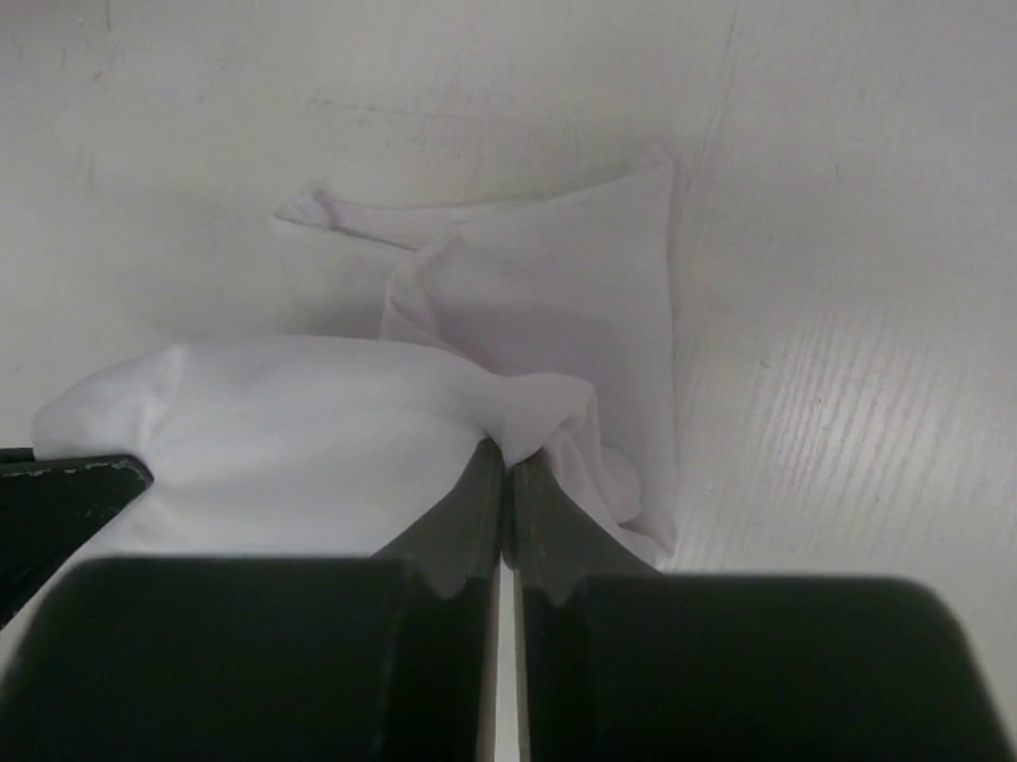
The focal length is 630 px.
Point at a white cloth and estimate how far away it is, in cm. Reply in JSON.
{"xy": [288, 445], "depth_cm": 19.5}
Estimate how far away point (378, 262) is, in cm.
29.8
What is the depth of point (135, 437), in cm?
19.6
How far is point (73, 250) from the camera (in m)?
0.360
